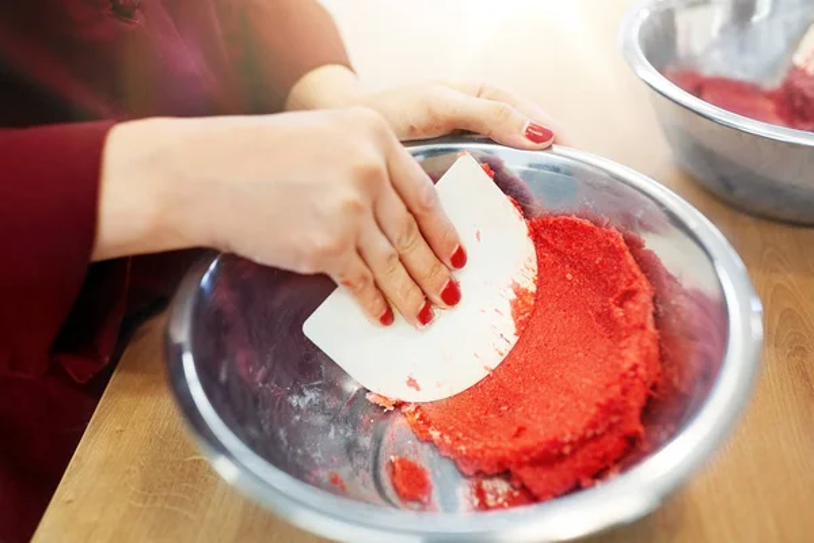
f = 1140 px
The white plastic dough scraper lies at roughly 54.1 cm from the camera.
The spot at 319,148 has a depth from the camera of 46.1 cm.
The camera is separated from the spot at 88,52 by 53.6 cm.
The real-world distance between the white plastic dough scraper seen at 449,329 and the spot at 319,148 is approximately 12.4 cm.
